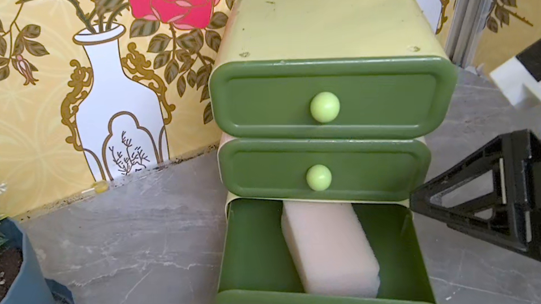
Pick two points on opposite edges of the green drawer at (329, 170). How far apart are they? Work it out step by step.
Actual size ~ 18.0 cm
Edges: (220, 169), (426, 171)
Size in the image = sqrt((426 - 220)**2 + (171 - 169)**2) = 206 px
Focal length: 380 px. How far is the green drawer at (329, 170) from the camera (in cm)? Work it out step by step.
Depth = focal length * actual size / size in the image = 380 * 18.0 / 206 = 33.2 cm
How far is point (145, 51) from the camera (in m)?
0.523
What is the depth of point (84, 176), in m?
0.580
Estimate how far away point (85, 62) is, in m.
0.498
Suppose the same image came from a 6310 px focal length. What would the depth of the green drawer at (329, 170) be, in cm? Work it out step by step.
Depth = focal length * actual size / size in the image = 6310 * 18.0 / 206 = 551.4 cm
